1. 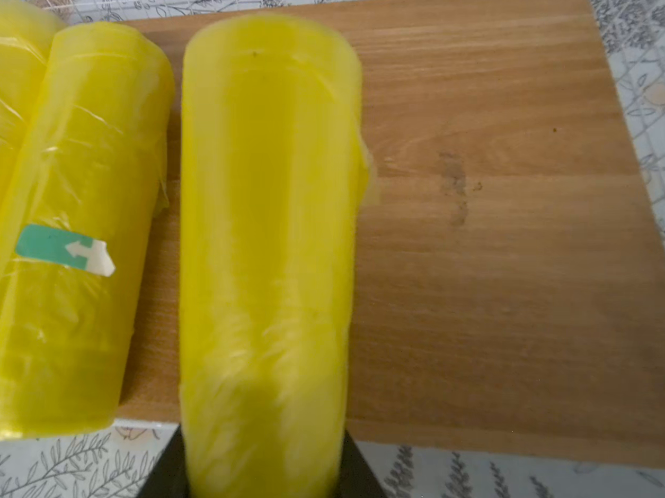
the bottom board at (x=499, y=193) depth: 6.0 inches
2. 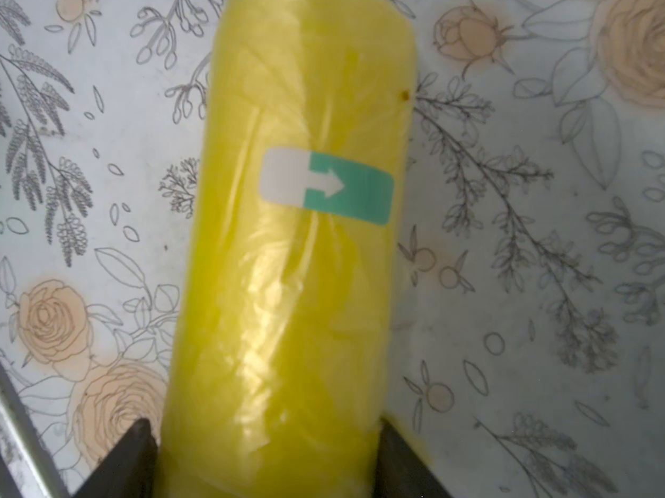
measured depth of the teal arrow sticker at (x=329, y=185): 2.7 inches
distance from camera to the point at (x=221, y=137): 2.7 inches
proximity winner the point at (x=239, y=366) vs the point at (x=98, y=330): the point at (x=239, y=366)
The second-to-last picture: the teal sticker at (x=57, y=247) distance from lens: 3.7 inches
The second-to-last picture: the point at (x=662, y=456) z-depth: 5.2 inches
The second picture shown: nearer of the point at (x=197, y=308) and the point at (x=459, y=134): the point at (x=197, y=308)
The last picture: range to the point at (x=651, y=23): 5.0 inches
